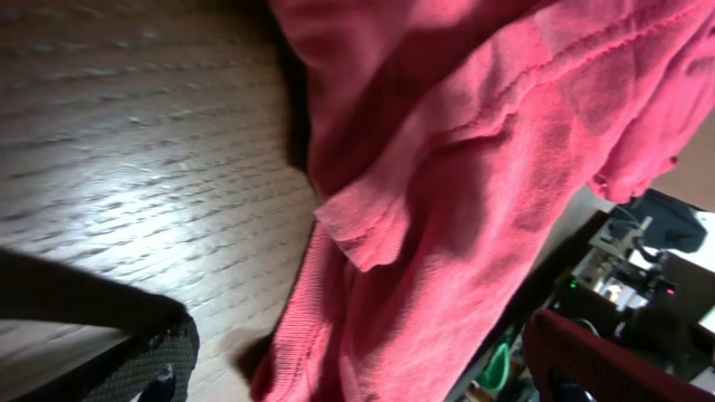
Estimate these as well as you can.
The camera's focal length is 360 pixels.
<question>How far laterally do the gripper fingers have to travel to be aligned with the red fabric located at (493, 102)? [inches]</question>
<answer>right 1.3 inches</answer>
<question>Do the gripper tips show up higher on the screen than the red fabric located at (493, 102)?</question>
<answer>no</answer>
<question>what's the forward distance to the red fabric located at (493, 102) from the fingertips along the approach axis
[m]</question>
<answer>approximately 0.017 metres</answer>
